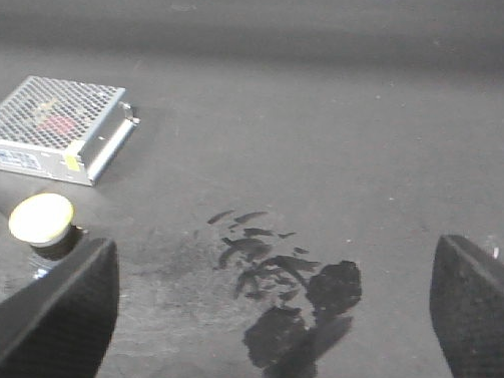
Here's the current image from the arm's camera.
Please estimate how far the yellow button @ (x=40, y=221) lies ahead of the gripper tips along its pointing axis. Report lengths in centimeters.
Approximately 19.1 centimeters.
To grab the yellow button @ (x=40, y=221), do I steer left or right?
Confirmed: left.
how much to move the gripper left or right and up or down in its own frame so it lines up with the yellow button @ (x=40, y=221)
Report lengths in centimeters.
Move the gripper 15.4 centimeters to the left and 9.2 centimeters down.
